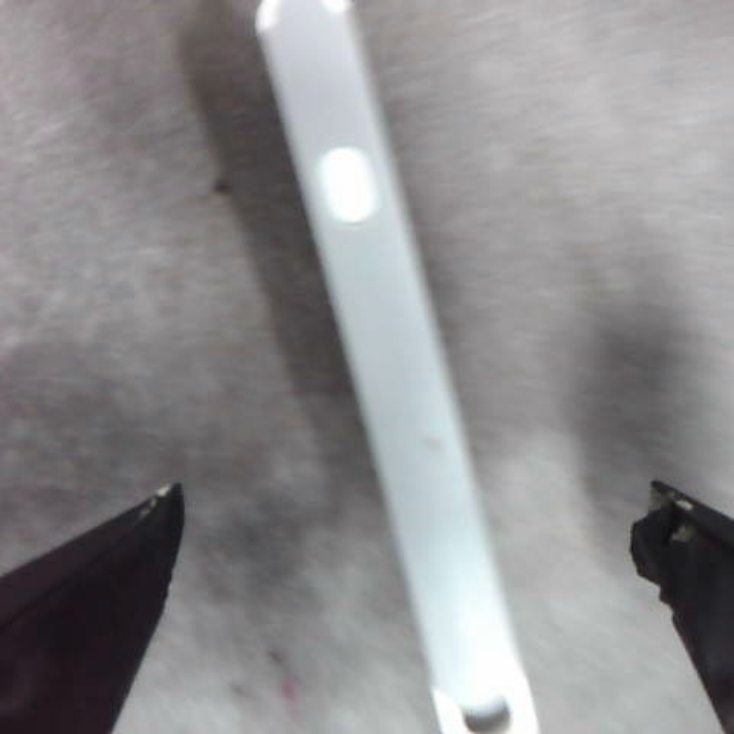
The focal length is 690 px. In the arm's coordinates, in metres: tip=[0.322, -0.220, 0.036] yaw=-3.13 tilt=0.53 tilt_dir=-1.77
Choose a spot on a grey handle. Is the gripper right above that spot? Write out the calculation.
Grey handle: pixel (396, 384)
Where the gripper would land: (403, 504)
Error right in the image ≈ -0.002 m
Error up in the image ≈ 0.027 m
Image right, in the arm's axes = (cos(yaw), sin(yaw)) = (cos(-3.13), sin(-3.13)) = (-1.000, -0.012)
Image up, in the arm's axes = (-sin(yaw), cos(yaw)) = (0.012, -1.000)
Move = error right × image right + error up × image up = -0.002 × (-1.000, -0.012) + 0.027 × (0.012, -1.000) = (0.002, -0.027) m
Goal = tip + move = (0.322, -0.220) + (0.002, -0.027) = (0.324, -0.247) m
Length of the move = √(0.002² + (-0.027)²) = 0.027 m
Lined up (within 0.02 m)? 0.027 ≥ 0.02, so no
